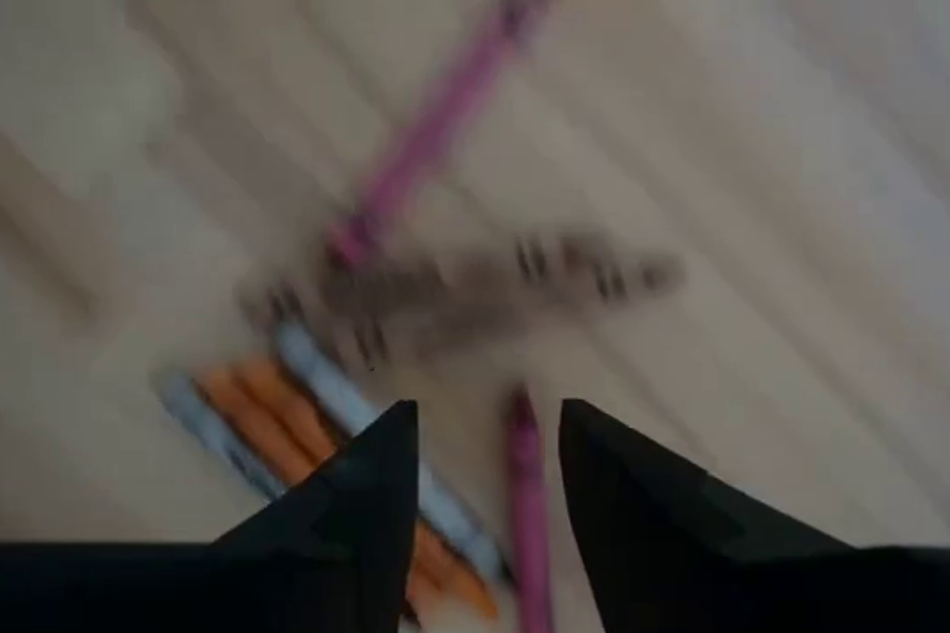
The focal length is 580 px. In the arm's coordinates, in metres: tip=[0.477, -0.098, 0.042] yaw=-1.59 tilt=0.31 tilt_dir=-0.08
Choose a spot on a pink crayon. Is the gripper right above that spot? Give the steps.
Pink crayon: at (524, 439)
Going straight down, the gripper lands at: (476, 386)
Offset right in the image ≈ 0.012 m
Offset up in the image ≈ -0.013 m
Image right, in the arm's axes = (cos(yaw), sin(yaw)) = (cos(-1.59), sin(-1.59)) = (-0.019, -1.000)
Image up, in the arm's axes = (-sin(yaw), cos(yaw)) = (1.000, -0.019)
Move = offset right * image right + offset up * image up = 0.012 * (-0.019, -1.000) + (-0.013) * (1.000, -0.019) = (-0.013, -0.012) m
Target = tip + move = (0.477, -0.098) + (-0.013, -0.012) = (0.464, -0.110) m
Length of the move = sqrt((-0.013)^2 + (-0.012)^2) = 0.018 m
Lined up (within 0.02 m)? 0.018 < 0.02, so yes
